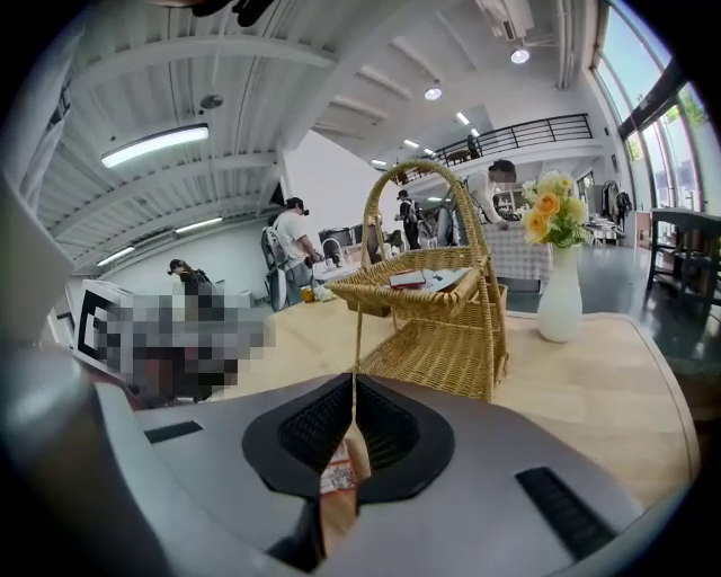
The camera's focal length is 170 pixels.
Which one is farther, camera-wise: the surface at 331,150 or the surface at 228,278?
The surface at 228,278.

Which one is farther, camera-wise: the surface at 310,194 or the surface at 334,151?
The surface at 334,151.

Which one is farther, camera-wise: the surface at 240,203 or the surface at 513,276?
The surface at 240,203.

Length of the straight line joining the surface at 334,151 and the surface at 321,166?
2.3 feet.

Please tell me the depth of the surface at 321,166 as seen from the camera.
8.6 feet.

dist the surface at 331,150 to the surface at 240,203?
8.1 feet.

